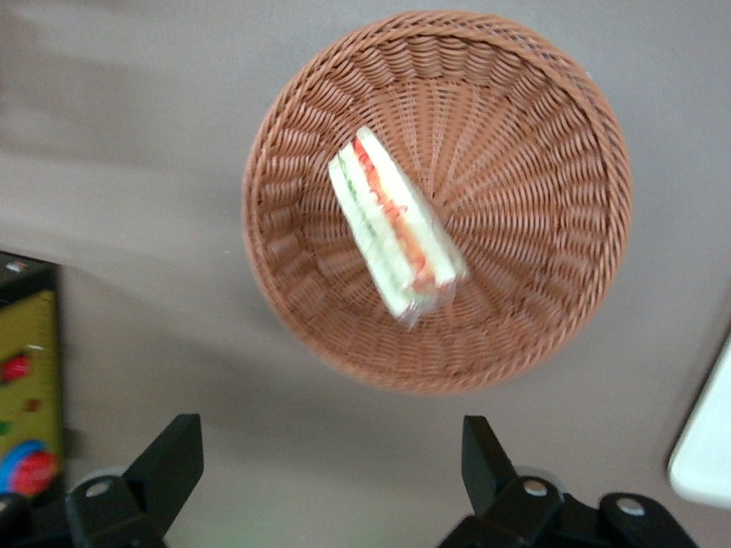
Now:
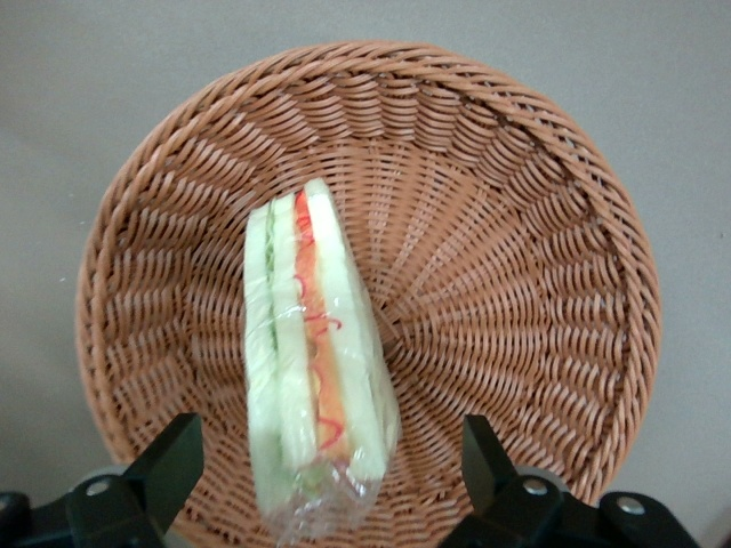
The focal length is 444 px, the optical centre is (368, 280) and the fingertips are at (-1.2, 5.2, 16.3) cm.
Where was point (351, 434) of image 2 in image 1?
[430, 261]
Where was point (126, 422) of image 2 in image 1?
[299, 320]
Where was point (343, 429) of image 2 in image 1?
[425, 261]
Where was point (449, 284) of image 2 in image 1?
[472, 164]
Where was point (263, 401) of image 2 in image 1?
[377, 262]
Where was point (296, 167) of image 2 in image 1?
[345, 123]
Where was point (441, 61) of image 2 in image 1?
[416, 19]
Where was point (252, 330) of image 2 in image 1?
[357, 230]
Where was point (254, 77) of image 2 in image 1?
[304, 77]
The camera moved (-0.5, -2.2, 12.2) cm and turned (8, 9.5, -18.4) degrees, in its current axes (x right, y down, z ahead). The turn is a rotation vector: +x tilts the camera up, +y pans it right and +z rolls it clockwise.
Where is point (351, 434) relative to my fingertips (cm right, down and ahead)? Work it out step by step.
Same point in image 1: (430, 261)
Lens distortion: small
Corrected for the turn = (430, 261) rotated by (-8, -9.5, 18.4) degrees = (350, 331)
Disparity in y = 331 - 434 = -103 px
Pixels from centre = 331 - 280 = 51 px
Depth = (focal length * move down - pixels from centre * move ahead) / disparity = (444 * (-2.2) - 51 * 12.2) / (-103) = (-976.8 - 622.2) / (-103) = -1599 / (-103) = 15.5 cm
Right of the camera = (x - centre x) * depth / focal length = (351 - 368) * 15.5 / 444 = -0.6 cm
Down from the camera = (y - centre y) * depth / focal length = (434 - 280) * 15.5 / 444 = 5.4 cm
From the fingertips = (right, down, depth) - fingertips = (-0.6, 5.4, 15.5) - (-1.2, 5.2, 16.3) = (0.6, 0.2, -0.8) cm
Is that point where the fingertips would close? yes
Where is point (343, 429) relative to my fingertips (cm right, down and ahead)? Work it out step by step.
Same point in image 1: (425, 261)
Lens distortion: small
Corrected for the turn = (425, 261) rotated by (-8, -9.5, 18.4) degrees = (345, 329)
Disparity in y = 329 - 429 = -100 px
Pixels from centre = 329 - 280 = 49 px
Depth = (focal length * move down - pixels from centre * move ahead) / disparity = (444 * (-2.2) - 49 * 12.2) / (-100) = (-976.8 - 597.8) / (-100) = -1574.6 / (-100) = 15.7 cm
Right of the camera = (x - centre x) * depth / focal length = (343 - 368) * 15.7 / 444 = -0.9 cm
Down from the camera = (y - centre y) * depth / focal length = (429 - 280) * 15.7 / 444 = 5.3 cm
From the fingertips = (right, down, depth) - fingertips = (-0.9, 5.3, 15.7) - (-1.2, 5.2, 16.3) = (0.3, 0.1, -0.6) cm
Is that point where the fingertips would close? yes
